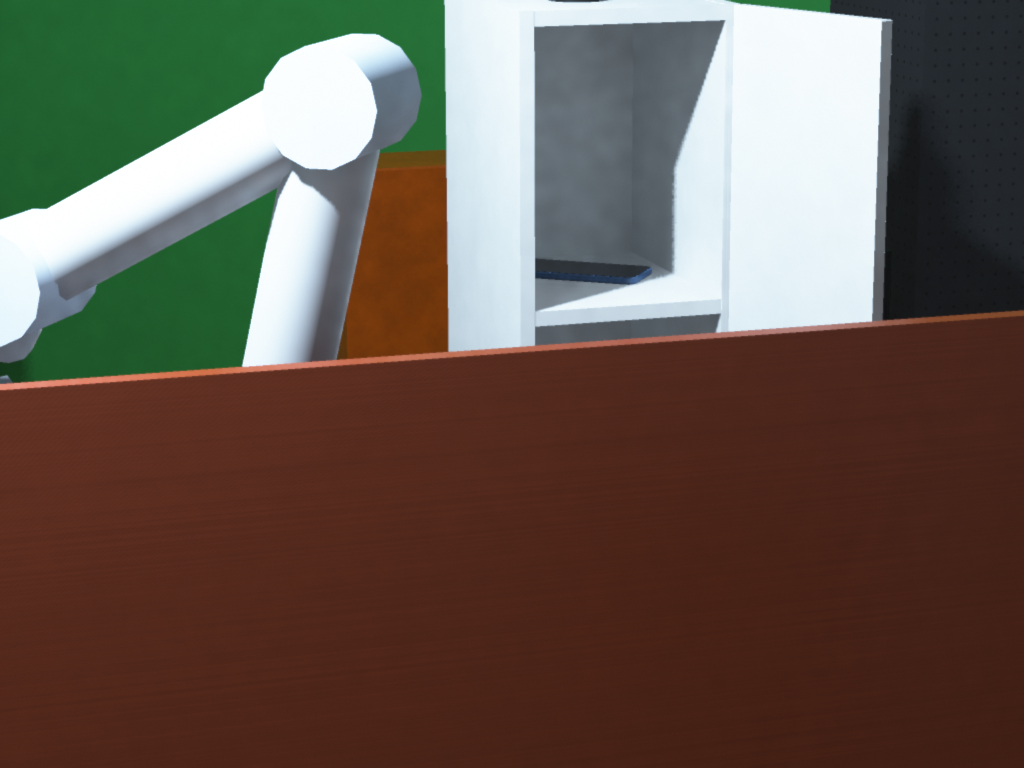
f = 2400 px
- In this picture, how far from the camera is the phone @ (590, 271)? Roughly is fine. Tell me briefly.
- The phone @ (590, 271) appears at a camera distance of 2.7 m.
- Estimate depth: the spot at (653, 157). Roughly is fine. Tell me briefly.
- Relative to the camera, the spot at (653, 157) sits at a depth of 2.7 m.
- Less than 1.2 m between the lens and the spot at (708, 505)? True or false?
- false
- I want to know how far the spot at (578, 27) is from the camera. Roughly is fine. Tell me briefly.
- From the lens, the spot at (578, 27) is about 2.7 m away.
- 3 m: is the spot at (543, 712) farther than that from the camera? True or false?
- false
